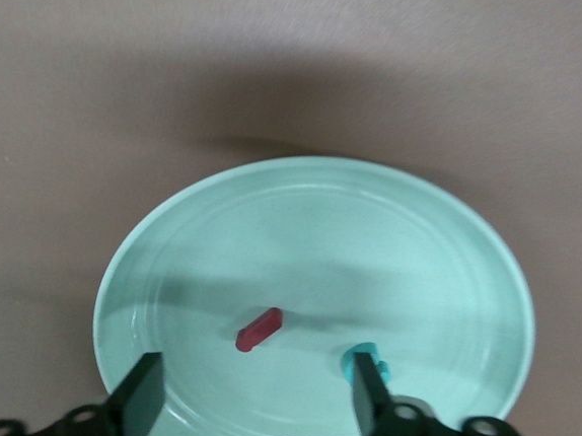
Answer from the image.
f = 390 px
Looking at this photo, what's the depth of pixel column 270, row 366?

about 20.5 cm

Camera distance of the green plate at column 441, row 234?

about 16.8 cm

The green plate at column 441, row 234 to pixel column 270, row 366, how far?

about 10.9 cm

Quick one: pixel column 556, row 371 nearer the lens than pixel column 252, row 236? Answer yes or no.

no

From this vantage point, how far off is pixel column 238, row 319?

about 19.4 cm

